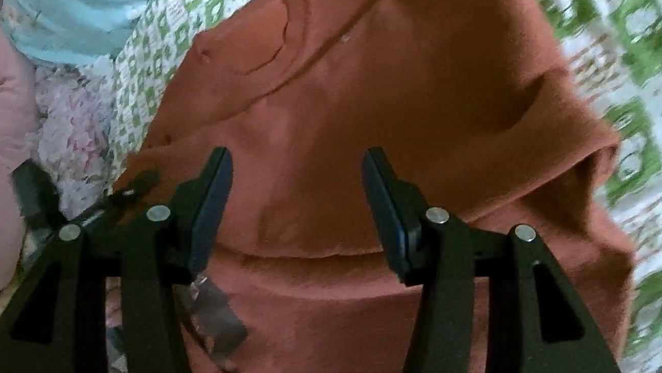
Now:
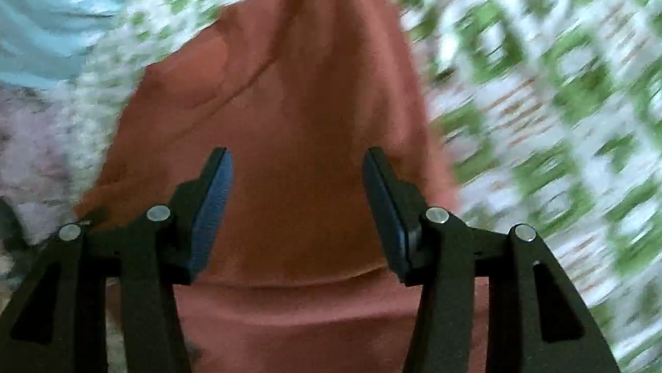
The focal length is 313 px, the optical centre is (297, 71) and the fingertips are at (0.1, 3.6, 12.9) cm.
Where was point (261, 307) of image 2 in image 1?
[322, 280]
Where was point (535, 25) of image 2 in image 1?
out of view
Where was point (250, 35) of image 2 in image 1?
out of view
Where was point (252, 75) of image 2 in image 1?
[313, 38]
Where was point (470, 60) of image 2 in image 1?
[545, 16]
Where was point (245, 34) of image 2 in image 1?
out of view
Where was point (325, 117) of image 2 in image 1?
[394, 80]
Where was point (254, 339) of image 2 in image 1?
[311, 315]
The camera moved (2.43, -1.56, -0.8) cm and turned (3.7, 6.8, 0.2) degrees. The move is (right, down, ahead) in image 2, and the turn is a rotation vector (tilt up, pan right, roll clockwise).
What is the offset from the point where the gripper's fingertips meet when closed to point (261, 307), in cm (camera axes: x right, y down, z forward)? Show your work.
Same point in image 1: (322, 280)
Lens distortion: too large to triangulate
Depth by eye ≈ 17.0 cm
Right of the camera ≈ -2.4 cm
Down from the camera ≈ 16.2 cm
Offset = (right, down, depth) - fingertips = (-2.4, 16.2, 17.0) - (0.1, 3.6, 12.9) = (-2.5, 12.6, 4.1) cm
Between the fingers? no
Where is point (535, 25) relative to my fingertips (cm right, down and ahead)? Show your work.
Same point in image 1: out of view, so can't triangulate
Depth by eye ≈ 13.6 cm
Right of the camera ≈ 13.4 cm
Down from the camera ≈ -2.6 cm
Offset = (right, down, depth) - fingertips = (13.4, -2.6, 13.6) - (0.1, 3.6, 12.9) = (13.3, -6.2, 0.7) cm
Between the fingers? no
